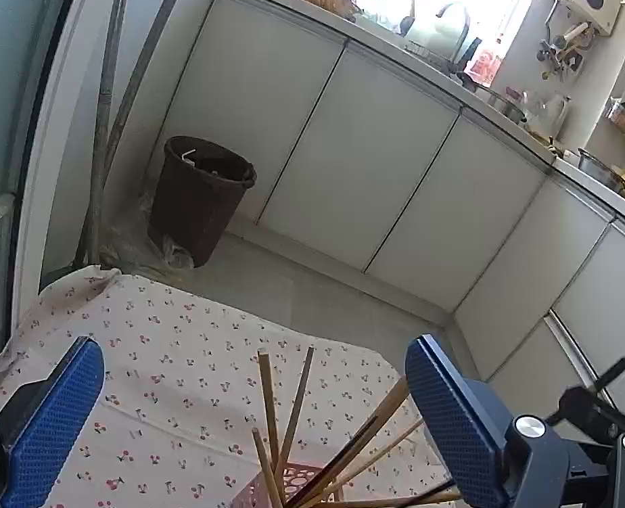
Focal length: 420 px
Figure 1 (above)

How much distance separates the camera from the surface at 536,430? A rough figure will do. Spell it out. Seventy-five millimetres.
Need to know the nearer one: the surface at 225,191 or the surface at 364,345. The surface at 225,191.
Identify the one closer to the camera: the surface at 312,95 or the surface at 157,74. The surface at 157,74.
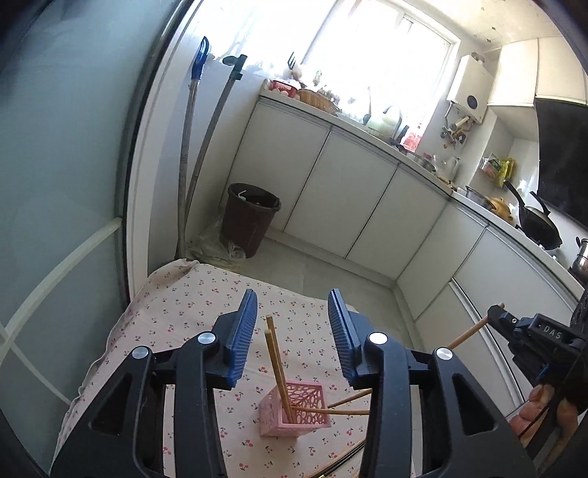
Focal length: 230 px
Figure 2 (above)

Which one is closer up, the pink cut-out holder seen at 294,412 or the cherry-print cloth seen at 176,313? The pink cut-out holder.
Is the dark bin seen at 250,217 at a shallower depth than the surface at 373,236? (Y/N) Y.
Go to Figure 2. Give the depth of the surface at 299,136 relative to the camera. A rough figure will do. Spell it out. One thousand fifty-one millimetres.
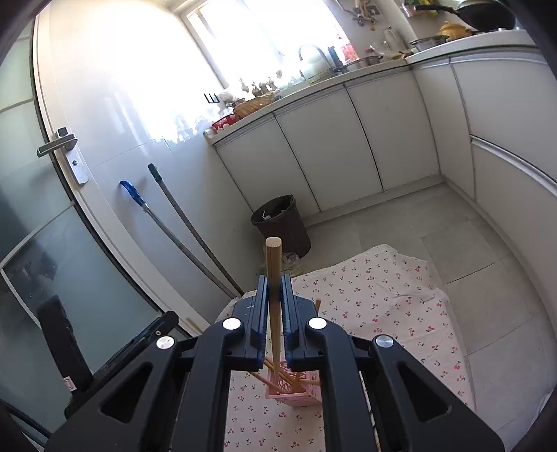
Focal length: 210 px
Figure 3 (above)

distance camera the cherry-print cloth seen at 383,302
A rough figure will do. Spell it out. Four hundred seventeen millimetres.
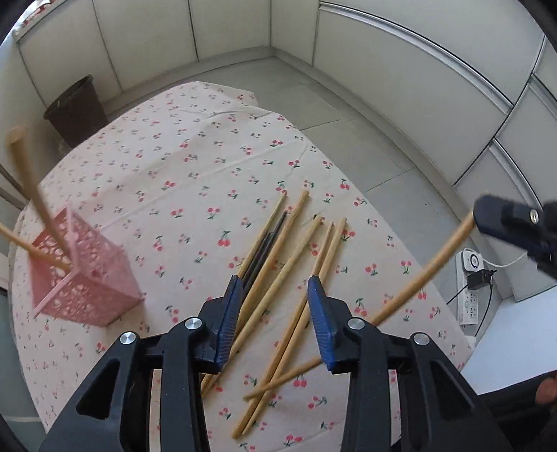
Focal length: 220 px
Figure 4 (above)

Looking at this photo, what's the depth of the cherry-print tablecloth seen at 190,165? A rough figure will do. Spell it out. Two hundred sixty-one millimetres.
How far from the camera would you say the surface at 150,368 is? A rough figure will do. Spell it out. Sixty-two millimetres.
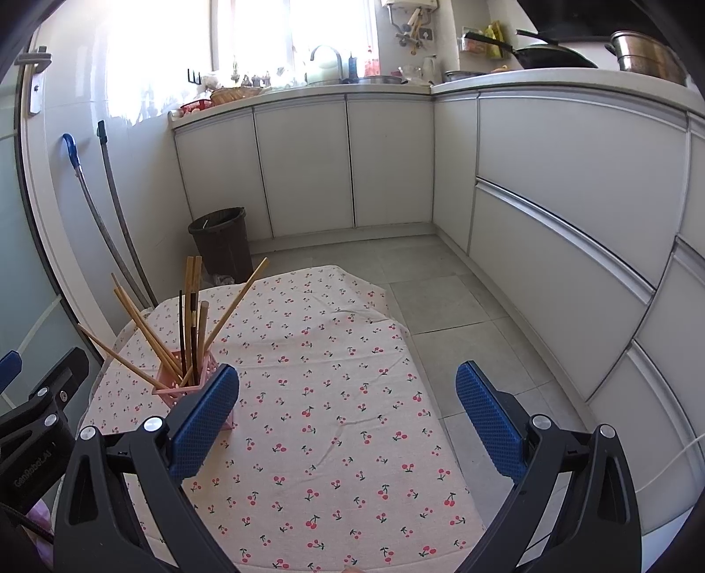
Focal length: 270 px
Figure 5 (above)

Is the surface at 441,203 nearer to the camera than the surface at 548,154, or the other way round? The surface at 548,154.
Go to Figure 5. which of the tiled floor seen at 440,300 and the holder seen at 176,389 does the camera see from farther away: The tiled floor.
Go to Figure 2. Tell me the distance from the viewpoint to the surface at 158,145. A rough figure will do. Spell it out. Two hundred eighty-seven millimetres.
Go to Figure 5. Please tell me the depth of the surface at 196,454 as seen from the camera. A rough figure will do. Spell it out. Sixty-four millimetres.
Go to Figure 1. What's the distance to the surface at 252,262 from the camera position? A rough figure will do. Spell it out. One thousand three hundred twenty-two millimetres.
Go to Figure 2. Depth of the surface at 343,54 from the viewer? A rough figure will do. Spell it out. One thousand three hundred nineteen millimetres.
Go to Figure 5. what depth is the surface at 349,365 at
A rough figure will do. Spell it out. Four hundred six millimetres.
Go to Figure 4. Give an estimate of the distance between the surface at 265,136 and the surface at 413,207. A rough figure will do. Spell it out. Four hundred ninety-four millimetres.
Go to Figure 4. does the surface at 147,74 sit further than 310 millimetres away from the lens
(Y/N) Y.
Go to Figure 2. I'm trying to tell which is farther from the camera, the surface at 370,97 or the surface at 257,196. The surface at 370,97.
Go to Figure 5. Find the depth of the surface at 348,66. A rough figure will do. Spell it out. One thousand one hundred eighty-three millimetres.
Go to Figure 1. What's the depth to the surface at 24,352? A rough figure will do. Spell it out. Three hundred eighty-six millimetres.
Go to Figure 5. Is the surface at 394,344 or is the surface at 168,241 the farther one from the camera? The surface at 168,241.
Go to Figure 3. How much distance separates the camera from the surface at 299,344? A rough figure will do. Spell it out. Sixty-nine millimetres.
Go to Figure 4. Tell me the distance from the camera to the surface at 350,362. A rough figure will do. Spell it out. Sixty-four millimetres.
